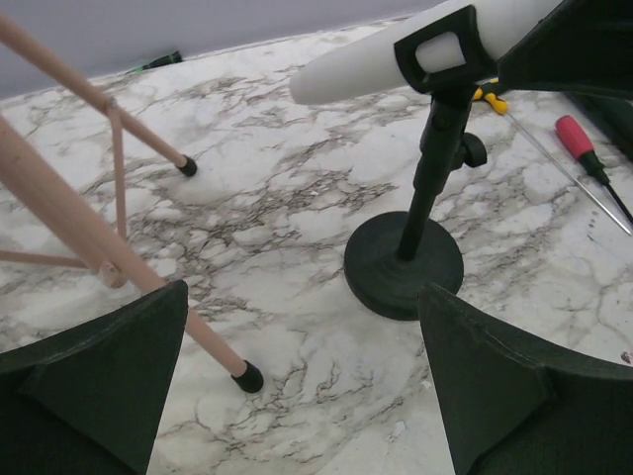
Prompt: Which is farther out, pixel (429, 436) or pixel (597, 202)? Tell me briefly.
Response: pixel (597, 202)

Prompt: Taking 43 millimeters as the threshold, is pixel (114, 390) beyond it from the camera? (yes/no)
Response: yes

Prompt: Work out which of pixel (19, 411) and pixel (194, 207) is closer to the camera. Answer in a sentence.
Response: Pixel (19, 411) is the nearer one.

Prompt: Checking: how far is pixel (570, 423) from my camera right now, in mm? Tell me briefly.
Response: Close to 60 millimeters.

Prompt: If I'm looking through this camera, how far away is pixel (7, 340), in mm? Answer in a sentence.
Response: Pixel (7, 340) sits about 339 millimeters away.

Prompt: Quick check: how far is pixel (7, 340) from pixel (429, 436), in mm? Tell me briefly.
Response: Roughly 368 millimeters in a straight line.

